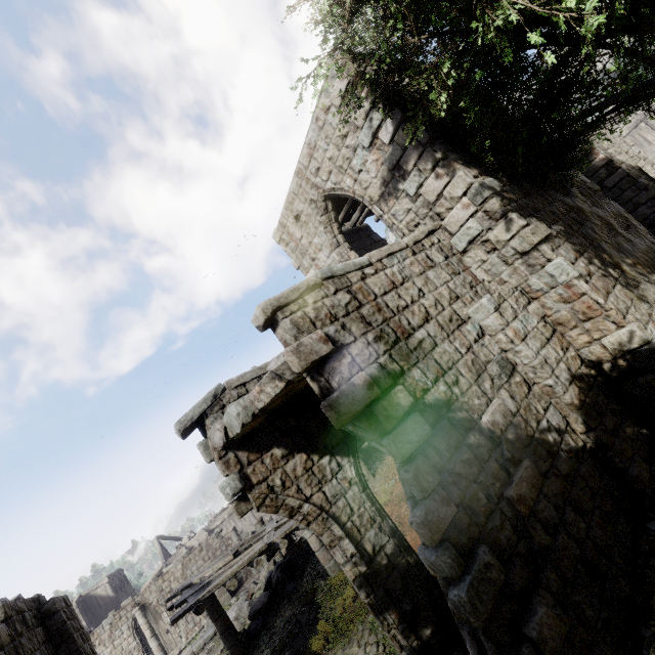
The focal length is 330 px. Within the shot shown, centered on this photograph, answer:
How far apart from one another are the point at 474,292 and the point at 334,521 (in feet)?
17.7

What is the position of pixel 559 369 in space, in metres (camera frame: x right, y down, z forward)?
(4.16, 0.76, 5.88)

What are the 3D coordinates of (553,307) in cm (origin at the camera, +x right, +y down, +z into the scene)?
(443, -39, 643)

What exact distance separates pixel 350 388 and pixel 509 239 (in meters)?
4.69

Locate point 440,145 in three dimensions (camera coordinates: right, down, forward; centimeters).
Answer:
(236, -378, 682)

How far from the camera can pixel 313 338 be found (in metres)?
4.55

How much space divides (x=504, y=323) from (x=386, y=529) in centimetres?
474

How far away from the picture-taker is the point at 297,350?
14.2ft

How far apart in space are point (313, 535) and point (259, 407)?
8.50m

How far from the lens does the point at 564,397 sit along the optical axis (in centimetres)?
563

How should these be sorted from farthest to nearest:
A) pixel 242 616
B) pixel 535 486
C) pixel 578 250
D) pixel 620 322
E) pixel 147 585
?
pixel 147 585, pixel 242 616, pixel 578 250, pixel 620 322, pixel 535 486

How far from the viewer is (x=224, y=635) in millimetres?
12070

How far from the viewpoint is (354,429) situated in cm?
439

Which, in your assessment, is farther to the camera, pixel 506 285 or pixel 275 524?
pixel 275 524

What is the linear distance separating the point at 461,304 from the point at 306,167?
6.20 metres

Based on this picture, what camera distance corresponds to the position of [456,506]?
13.6ft

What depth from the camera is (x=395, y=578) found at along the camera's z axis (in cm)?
638

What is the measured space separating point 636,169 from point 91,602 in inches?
2054

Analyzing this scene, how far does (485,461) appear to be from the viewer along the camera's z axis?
468cm

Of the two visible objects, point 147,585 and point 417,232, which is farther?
point 147,585

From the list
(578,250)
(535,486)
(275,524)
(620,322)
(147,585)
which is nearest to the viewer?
(535,486)

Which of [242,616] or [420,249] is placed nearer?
[420,249]

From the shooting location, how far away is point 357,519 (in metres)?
6.69
